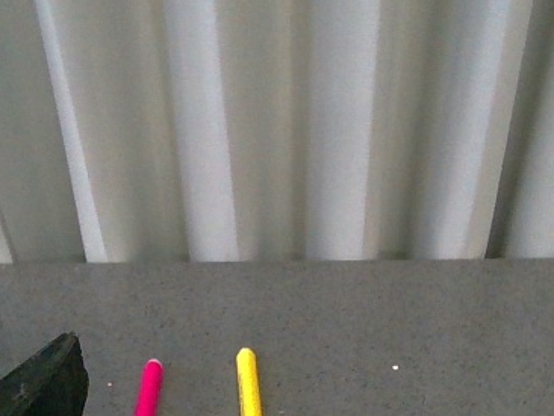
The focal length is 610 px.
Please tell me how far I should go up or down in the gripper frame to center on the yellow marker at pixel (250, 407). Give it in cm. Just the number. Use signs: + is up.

-29

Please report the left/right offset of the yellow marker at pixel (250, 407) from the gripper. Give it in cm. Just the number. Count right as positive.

-3

